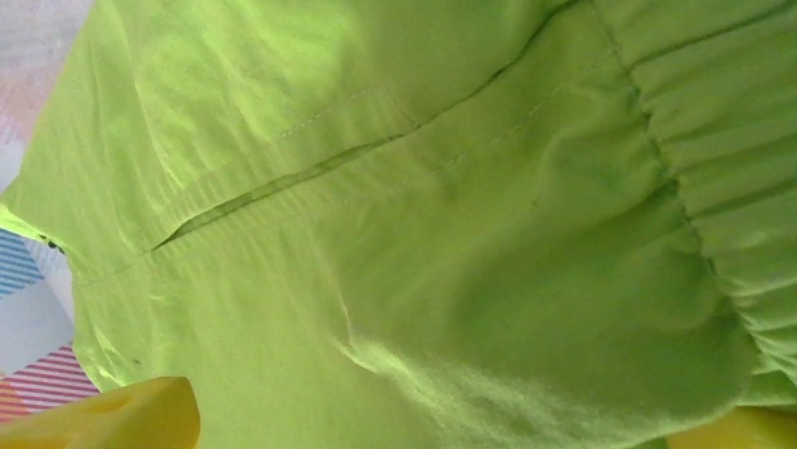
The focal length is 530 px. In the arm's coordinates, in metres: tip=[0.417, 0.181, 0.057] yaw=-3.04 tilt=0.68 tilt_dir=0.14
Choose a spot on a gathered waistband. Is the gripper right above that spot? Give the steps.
Gathered waistband: pixel (721, 83)
Going straight down, the gripper lands at: (433, 399)
Offset right in the picture: about 0.031 m
Offset up in the picture: about 0.057 m
Picture right, in the arm's axes = (cos(yaw), sin(yaw)) = (cos(-3.04), sin(-3.04)) = (-0.995, -0.101)
Picture up, in the arm's axes = (-sin(yaw), cos(yaw)) = (0.101, -0.995)
Move = offset right * picture right + offset up * picture up = 0.031 * (-0.995, -0.101) + 0.057 * (0.101, -0.995) = (-0.025, -0.060) m
New position = tip + move = (0.417, 0.181) + (-0.025, -0.060) = (0.392, 0.121) m
Distance to move = sqrt((-0.025)^2 + (-0.060)^2) = 0.065 m
Lined up (within 0.02 m)? 0.065 >= 0.02, so no
